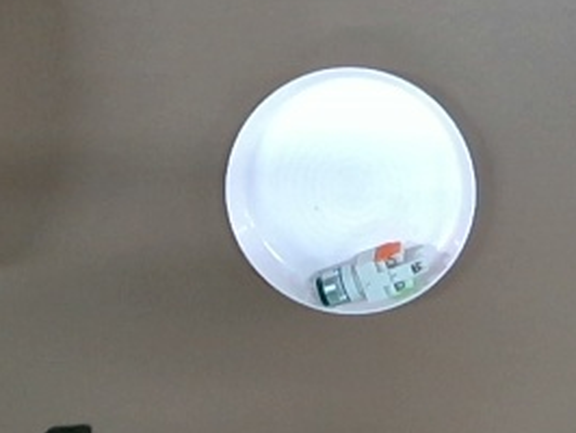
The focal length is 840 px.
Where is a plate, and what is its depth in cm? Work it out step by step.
Location: (347, 167)
Endpoints: (226, 190), (475, 190)
Size in the image = 475 - 226 = 249 px
Physical size: about 18.5 cm
Depth = focal length * physical size / size in the image = 840 * 18.5 / 249 = 62.4 cm
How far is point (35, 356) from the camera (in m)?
0.67
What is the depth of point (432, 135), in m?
0.62
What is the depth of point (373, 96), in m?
0.62
